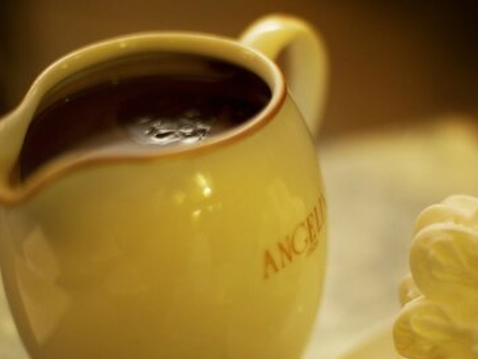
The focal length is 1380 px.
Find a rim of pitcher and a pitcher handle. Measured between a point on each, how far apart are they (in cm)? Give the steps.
Rim of pitcher: at (134, 50), depth ~ 42.3 cm
Pitcher handle: at (297, 60), depth ~ 45.7 cm
Gap across the image ~ 4.9 cm
Depth gap = 45.7 - 42.3 = 3.4 cm
Total distance = sqrt(gap across the image**2 + depth gap**2) = sqrt(4.9**2 + 3.4**2) = 6.0 cm
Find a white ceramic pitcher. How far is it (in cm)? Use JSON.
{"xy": [166, 252], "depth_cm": 37.5}
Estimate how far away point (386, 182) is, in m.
0.584
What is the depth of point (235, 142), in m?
0.381
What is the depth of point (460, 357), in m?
0.381
